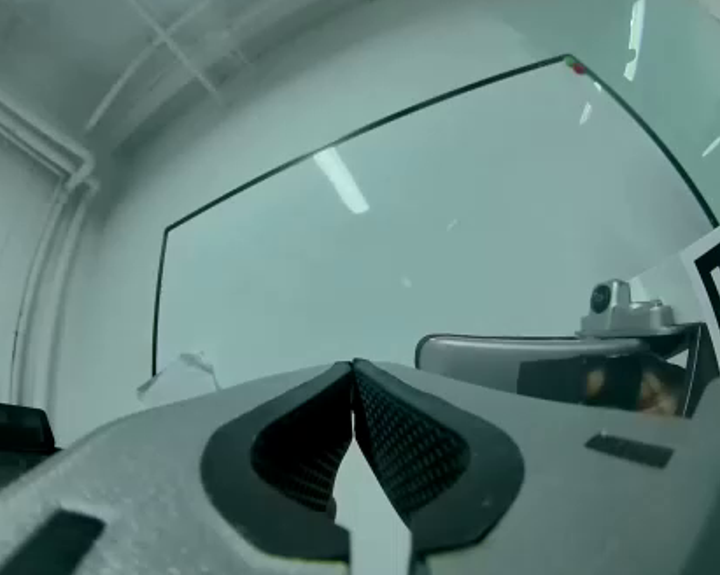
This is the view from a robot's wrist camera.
Question: What's the camera depth reading for the spot at column 386, row 295?
Answer: 41.2 centimetres

Question: Is the spot at column 437, row 265 farther from the camera than the spot at column 135, row 97? True or false?
Answer: false

Question: Can you tell me whether the spot at column 498, row 56 or the spot at column 247, row 426 is closer to the camera?
Answer: the spot at column 247, row 426

Question: In the actual world, the spot at column 386, row 295 is how far from the spot at column 247, row 426?
Answer: 34.9 centimetres

Question: is the spot at column 268, row 421 nearer to camera compared to the spot at column 254, row 172
True or false?
Answer: true

Question: What's the spatial distance between the spot at column 437, row 265 and the spot at column 498, row 56?
Answer: 109.6 centimetres

